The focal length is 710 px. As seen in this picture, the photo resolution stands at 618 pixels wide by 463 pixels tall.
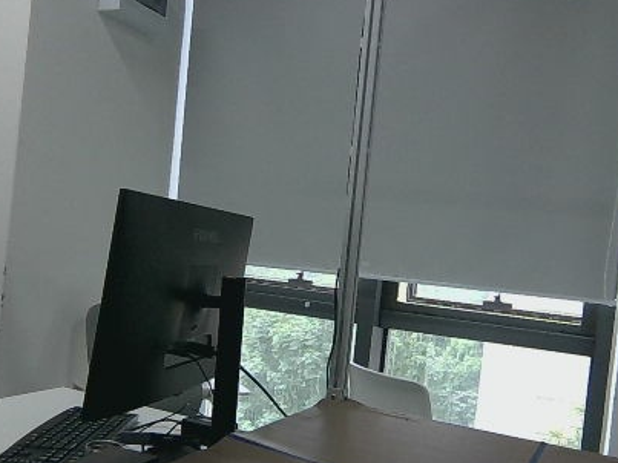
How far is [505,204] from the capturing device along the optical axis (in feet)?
7.928

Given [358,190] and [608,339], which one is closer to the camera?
[358,190]

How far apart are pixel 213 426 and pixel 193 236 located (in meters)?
0.311

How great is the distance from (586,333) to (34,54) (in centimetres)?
206.1

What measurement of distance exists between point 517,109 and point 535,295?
24.56 inches

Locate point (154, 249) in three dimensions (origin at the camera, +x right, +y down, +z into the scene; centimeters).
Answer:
(-22.3, 2.6, 102.1)

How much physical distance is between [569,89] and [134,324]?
184.8 centimetres

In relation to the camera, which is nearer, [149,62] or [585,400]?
[585,400]

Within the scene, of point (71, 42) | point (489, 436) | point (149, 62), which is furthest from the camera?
point (149, 62)

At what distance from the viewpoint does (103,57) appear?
8.115 ft

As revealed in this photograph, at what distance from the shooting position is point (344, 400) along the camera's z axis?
1348 mm

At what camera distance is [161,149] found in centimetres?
281.9

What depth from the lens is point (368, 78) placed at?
4.464 feet

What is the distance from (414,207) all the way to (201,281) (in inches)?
57.46

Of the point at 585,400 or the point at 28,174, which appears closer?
the point at 28,174

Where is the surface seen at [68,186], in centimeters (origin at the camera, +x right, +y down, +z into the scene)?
(-79.9, -15.0, 235.9)

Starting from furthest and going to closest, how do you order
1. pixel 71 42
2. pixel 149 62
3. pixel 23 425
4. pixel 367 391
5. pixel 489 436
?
pixel 149 62
pixel 71 42
pixel 367 391
pixel 23 425
pixel 489 436

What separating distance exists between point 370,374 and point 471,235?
64.4cm

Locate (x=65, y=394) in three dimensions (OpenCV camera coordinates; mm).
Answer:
(-543, 364, 1563)

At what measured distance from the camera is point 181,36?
2.909 m

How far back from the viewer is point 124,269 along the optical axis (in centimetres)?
94.9

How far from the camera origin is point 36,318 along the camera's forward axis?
227.1 cm

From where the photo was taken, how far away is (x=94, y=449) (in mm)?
1124
